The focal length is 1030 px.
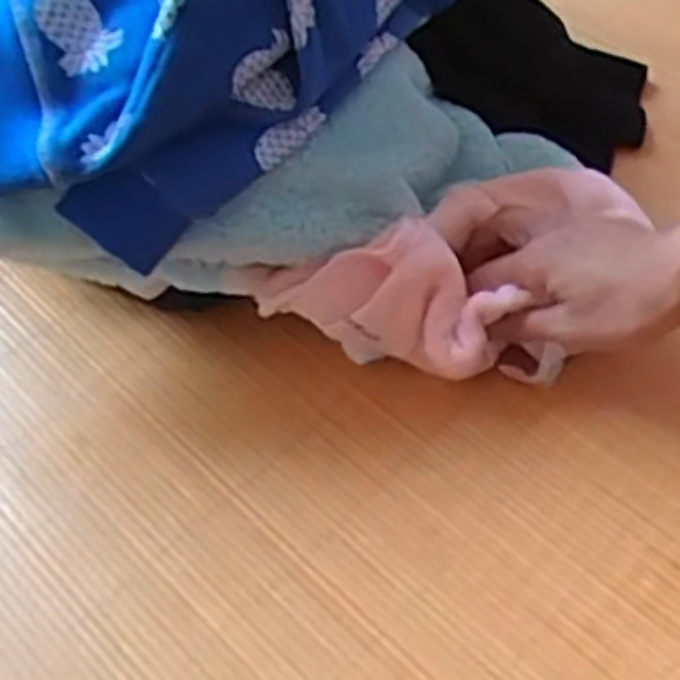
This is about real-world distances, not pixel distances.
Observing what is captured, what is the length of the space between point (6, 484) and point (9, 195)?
0.170m

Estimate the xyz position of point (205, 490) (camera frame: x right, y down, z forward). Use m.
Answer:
(-0.074, 0.083, 0.598)

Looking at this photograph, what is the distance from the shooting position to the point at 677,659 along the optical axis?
511 millimetres

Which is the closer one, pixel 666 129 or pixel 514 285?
pixel 514 285

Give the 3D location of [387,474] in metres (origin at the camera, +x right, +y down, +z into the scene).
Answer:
(0.028, 0.076, 0.596)

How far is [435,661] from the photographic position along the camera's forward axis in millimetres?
527

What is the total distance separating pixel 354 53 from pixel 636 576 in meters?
0.324

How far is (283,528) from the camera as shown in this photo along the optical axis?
0.581 m

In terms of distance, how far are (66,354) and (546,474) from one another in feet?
1.001

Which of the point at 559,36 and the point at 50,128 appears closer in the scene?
the point at 50,128

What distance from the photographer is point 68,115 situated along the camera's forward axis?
1.717 ft

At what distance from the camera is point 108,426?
0.627 m

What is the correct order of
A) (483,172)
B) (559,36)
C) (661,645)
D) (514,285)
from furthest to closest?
(559,36)
(483,172)
(514,285)
(661,645)

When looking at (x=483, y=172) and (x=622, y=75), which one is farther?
(x=622, y=75)

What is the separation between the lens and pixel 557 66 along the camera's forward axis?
73.1 cm

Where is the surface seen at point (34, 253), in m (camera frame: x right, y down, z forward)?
(-0.164, -0.048, 0.569)

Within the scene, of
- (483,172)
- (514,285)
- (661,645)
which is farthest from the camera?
(483,172)

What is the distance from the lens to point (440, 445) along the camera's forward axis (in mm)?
602

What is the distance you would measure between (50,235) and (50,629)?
0.201 meters

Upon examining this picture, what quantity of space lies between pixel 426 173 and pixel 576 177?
10.1cm

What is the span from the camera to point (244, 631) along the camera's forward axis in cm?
54.4

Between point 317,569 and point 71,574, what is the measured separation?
5.07 inches

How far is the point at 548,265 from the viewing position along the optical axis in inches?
21.99
